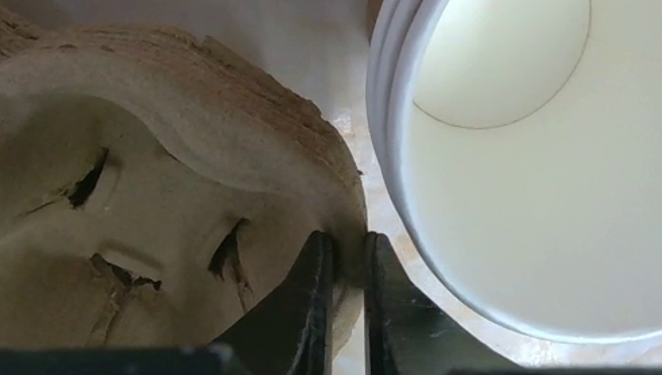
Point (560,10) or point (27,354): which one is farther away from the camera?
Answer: point (560,10)
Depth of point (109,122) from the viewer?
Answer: approx. 16.0 cm
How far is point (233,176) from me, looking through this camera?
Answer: approx. 13.7 cm
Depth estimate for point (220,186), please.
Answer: approx. 16.4 cm
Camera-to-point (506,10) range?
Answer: approx. 17.9 cm
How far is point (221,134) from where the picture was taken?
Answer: approx. 13.1 cm
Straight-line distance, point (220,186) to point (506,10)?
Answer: approx. 10.3 cm
